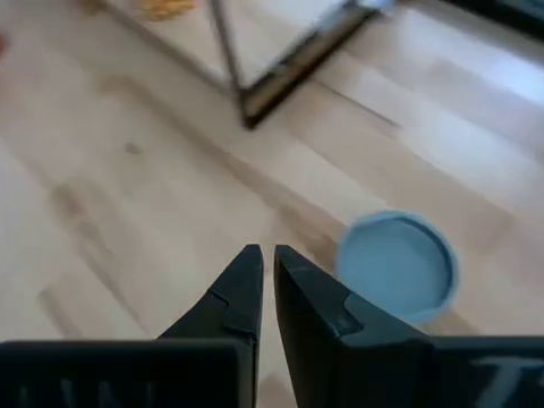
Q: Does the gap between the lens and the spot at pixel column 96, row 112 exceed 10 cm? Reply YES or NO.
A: YES
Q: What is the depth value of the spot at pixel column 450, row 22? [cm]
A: From where the picture was taken, the spot at pixel column 450, row 22 is about 32.1 cm away.
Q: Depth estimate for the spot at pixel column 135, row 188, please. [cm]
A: The z-distance from the camera to the spot at pixel column 135, row 188 is 28.6 cm.
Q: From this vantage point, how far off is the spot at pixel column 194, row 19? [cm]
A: The depth of the spot at pixel column 194, row 19 is 29.3 cm.
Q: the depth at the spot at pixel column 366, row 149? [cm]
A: Judging by eye, the spot at pixel column 366, row 149 is 28.2 cm from the camera.
